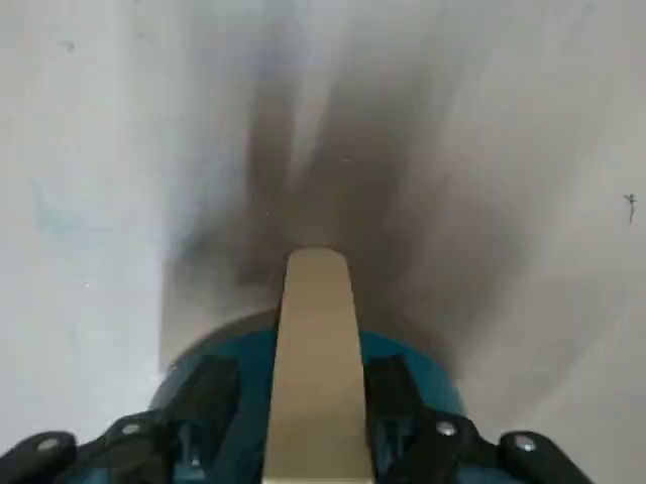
Tell me how far into the scene the point at [105, 183] sits, measured from the camera.
[A] 185 millimetres [B] 406 millimetres [C] 1948 millimetres [D] 889 millimetres
[A] 185 millimetres
Tell me how far into the scene the point at [198, 202] sits, measured from the camera.
[A] 123 millimetres [B] 195 millimetres
[B] 195 millimetres
Tell me how far into the scene the point at [574, 310] sits, measured from the camera.
[A] 567 millimetres [B] 261 millimetres
[B] 261 millimetres
Tell me how far into the scene the point at [517, 246] sits, measured from the camera.
[A] 227 millimetres [B] 356 millimetres
[A] 227 millimetres
Tell me how far into the scene the point at [115, 289] sits, measured from the camera.
[A] 220 millimetres [B] 129 millimetres
[A] 220 millimetres
